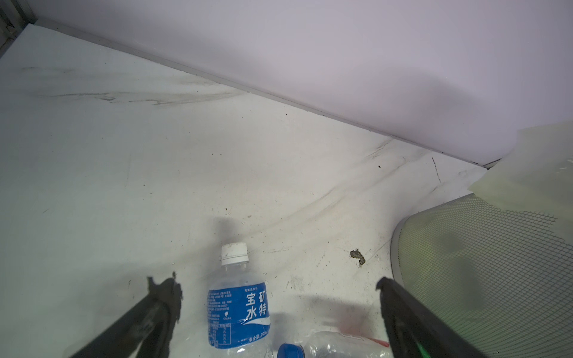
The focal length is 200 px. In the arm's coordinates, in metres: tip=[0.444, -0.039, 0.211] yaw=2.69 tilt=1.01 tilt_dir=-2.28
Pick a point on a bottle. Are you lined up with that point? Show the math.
Bottle: at (237, 302)
Going straight down, the gripper lands at: (233, 291)
Error right in the image ~ 0.004 m
Error up in the image ~ -0.009 m
Image right, in the arm's axes = (cos(yaw), sin(yaw)) = (cos(2.69), sin(2.69)) = (-0.900, 0.436)
Image up, in the arm's axes = (-sin(yaw), cos(yaw)) = (-0.436, -0.900)
Move = error right * image right + error up * image up = 0.004 * (-0.900, 0.436) + (-0.009) * (-0.436, -0.900) = (0.000, 0.010) m
New position = tip + move = (0.444, -0.039) + (0.000, 0.010) = (0.444, -0.029) m
Distance to move = sqrt(0.000**2 + 0.010**2) = 0.010 m
Lined up (within 0.02 m)? 0.010 < 0.02, so yes
